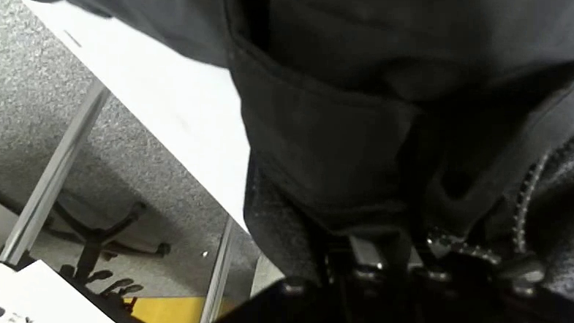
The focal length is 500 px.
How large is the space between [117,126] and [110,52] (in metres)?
1.377

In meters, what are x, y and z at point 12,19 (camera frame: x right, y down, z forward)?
(-0.755, -0.391, 1.381)

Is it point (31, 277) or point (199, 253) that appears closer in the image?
point (31, 277)

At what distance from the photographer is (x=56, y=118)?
5.658 ft

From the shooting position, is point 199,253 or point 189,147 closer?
point 189,147

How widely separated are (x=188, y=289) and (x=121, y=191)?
0.993 meters

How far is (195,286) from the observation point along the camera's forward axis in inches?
110.25

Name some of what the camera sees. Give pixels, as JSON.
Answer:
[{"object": "zip", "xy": [521, 207]}]

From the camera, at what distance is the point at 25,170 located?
2.043 m

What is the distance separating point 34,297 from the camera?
1025mm

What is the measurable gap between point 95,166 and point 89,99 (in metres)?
0.758

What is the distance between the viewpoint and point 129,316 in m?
1.179

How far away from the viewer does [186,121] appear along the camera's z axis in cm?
47.1

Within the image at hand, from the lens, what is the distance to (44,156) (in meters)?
1.934

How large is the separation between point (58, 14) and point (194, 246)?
2.092 meters

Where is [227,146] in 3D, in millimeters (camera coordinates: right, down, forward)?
(-63, -15, 524)

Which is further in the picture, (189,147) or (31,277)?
(31,277)

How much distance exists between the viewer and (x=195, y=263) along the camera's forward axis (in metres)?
2.533
